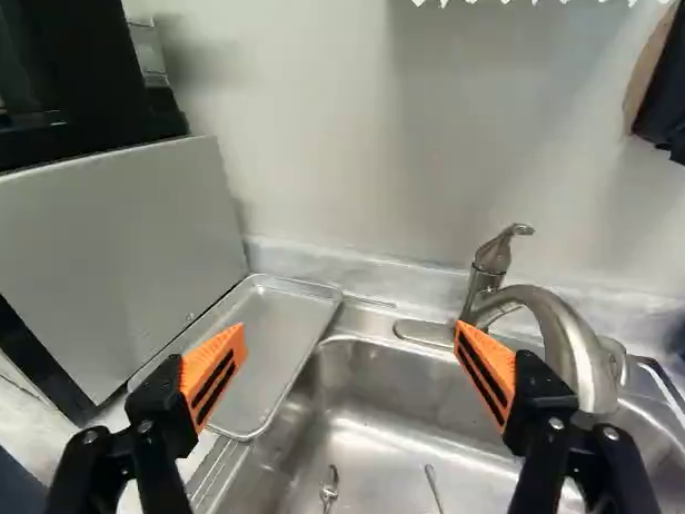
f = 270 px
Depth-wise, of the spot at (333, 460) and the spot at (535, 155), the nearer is the spot at (535, 155).
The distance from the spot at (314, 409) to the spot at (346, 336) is 0.149 m.
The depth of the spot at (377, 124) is 0.448 m.
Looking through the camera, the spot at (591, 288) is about 0.448 m away.
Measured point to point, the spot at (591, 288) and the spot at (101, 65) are 0.796 m apart.
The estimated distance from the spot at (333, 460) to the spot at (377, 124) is 0.607 m.
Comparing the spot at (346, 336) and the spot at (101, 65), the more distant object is the spot at (346, 336).
